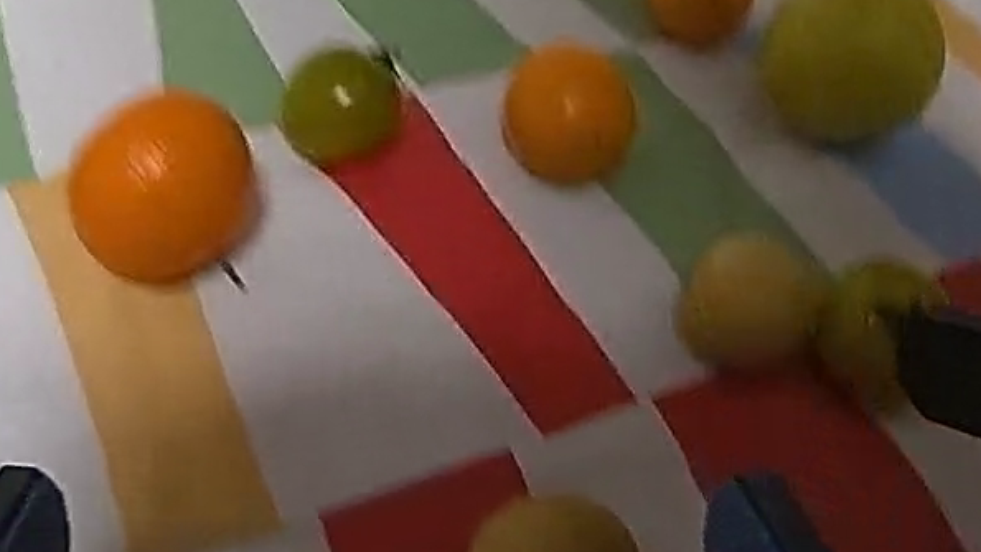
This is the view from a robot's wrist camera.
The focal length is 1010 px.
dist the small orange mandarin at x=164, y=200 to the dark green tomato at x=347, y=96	6 cm
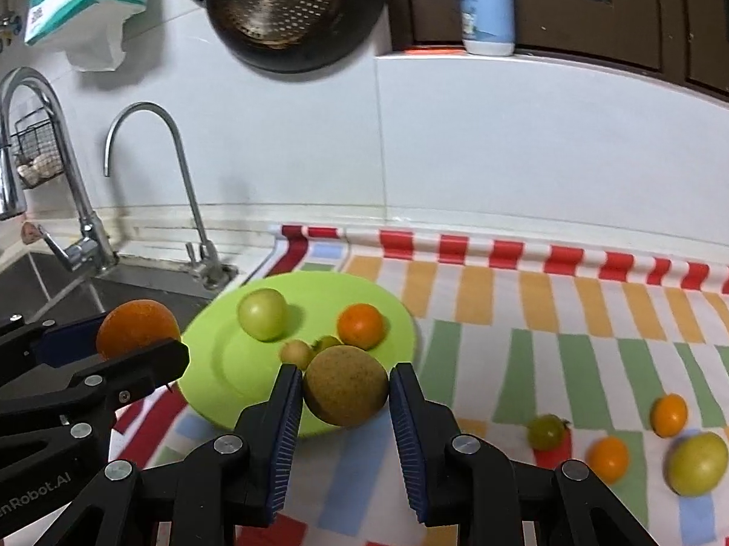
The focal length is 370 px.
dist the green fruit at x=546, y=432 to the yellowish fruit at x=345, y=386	19 cm
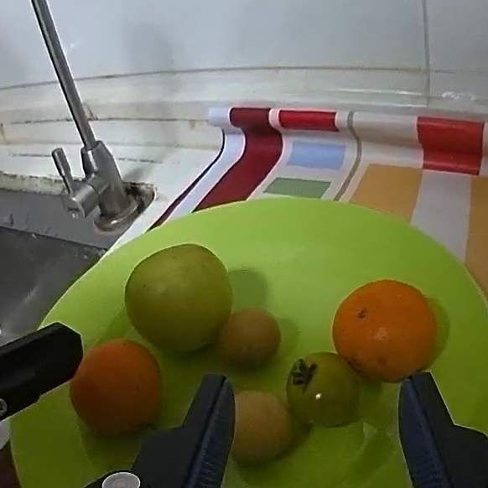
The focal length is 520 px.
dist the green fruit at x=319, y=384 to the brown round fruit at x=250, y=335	5 cm
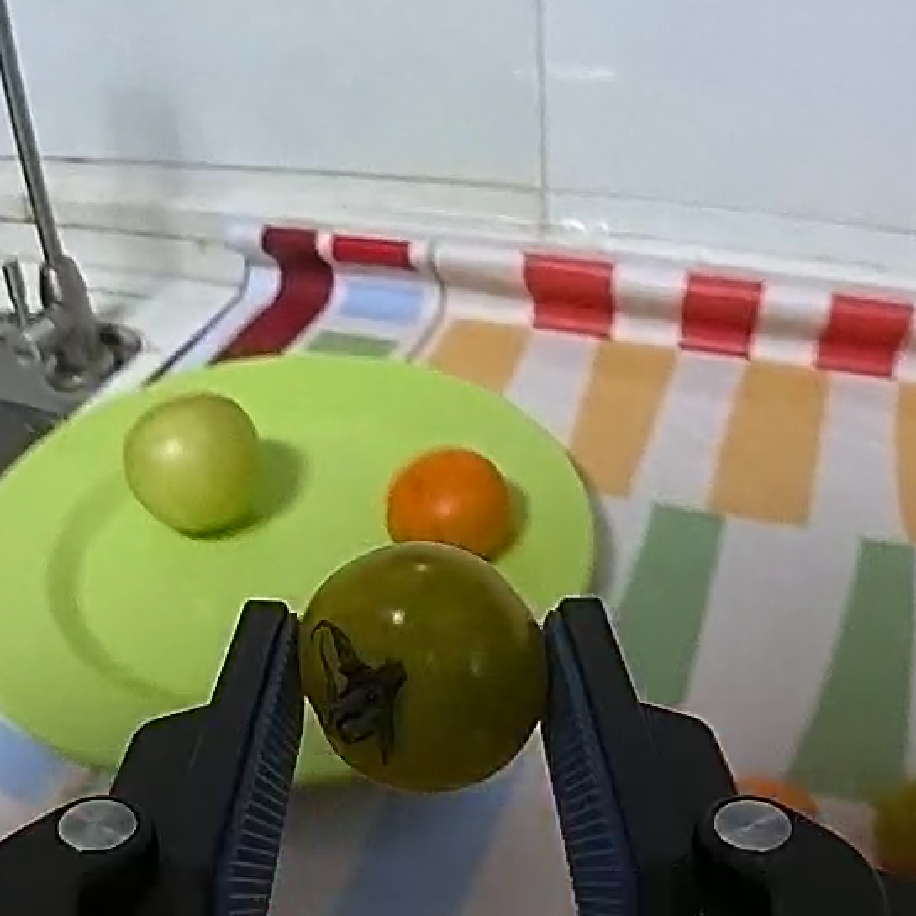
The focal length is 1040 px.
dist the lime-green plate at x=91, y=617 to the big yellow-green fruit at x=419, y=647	26 cm
